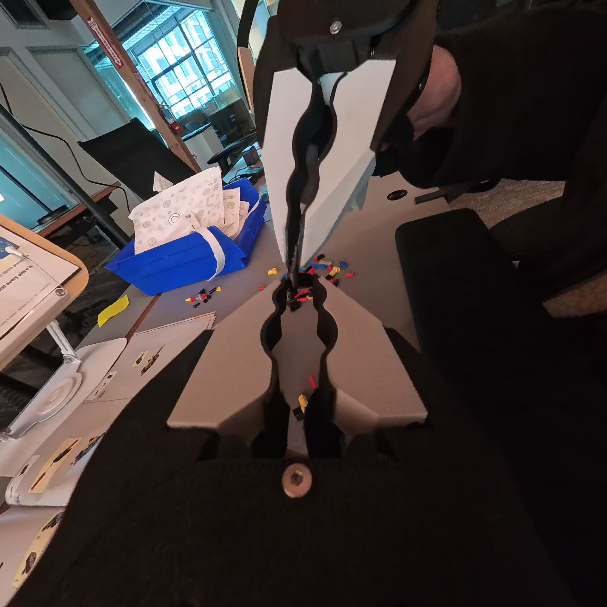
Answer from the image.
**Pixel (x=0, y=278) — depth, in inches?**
About 13.7 in from the camera.

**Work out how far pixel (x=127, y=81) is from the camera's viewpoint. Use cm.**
That's 328.6 cm.

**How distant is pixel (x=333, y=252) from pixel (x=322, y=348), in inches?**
Approximately 7.3 in.

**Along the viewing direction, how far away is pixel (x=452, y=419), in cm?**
It's about 6.5 cm away.

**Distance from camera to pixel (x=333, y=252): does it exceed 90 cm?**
no

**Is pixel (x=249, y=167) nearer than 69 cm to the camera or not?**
no

